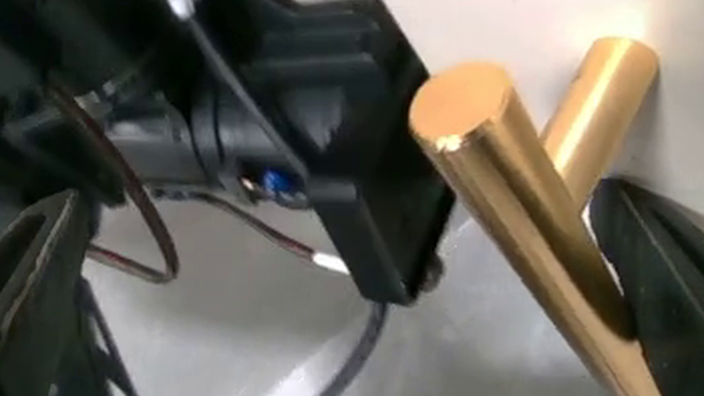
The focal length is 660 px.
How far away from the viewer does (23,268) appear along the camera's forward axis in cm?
11.2

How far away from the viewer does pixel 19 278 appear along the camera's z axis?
10.9 cm

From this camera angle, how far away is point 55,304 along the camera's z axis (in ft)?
0.384

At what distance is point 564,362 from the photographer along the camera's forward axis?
77.5cm

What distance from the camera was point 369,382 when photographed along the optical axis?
2.961 feet
